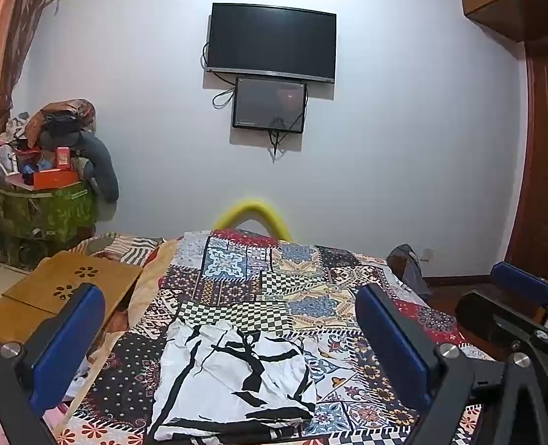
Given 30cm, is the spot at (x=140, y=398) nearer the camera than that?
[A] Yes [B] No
[B] No
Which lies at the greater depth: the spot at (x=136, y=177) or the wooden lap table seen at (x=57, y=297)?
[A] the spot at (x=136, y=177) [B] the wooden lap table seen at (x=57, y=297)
[A] the spot at (x=136, y=177)
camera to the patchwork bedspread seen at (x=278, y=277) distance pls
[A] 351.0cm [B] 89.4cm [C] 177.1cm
[B] 89.4cm
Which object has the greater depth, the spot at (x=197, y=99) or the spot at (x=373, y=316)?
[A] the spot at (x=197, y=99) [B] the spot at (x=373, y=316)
[A] the spot at (x=197, y=99)
